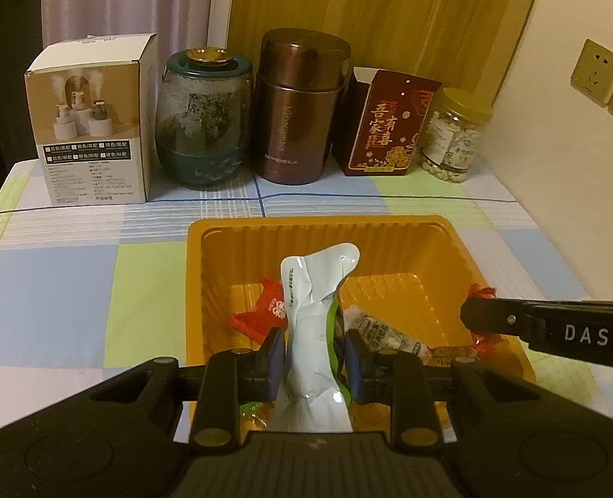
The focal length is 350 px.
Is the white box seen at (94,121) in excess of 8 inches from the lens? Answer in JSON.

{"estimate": true}

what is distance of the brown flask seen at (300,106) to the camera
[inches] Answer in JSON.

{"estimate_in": 15.9}

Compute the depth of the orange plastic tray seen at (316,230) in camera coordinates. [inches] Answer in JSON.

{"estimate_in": 13.2}

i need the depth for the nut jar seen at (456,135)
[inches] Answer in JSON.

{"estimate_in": 19.7}

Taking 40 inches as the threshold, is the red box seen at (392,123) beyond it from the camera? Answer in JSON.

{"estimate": false}

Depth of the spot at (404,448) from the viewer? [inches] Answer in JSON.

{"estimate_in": 2.3}

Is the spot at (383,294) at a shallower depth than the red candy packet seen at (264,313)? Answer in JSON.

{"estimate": false}

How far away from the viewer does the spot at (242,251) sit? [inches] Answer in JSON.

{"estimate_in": 13.0}

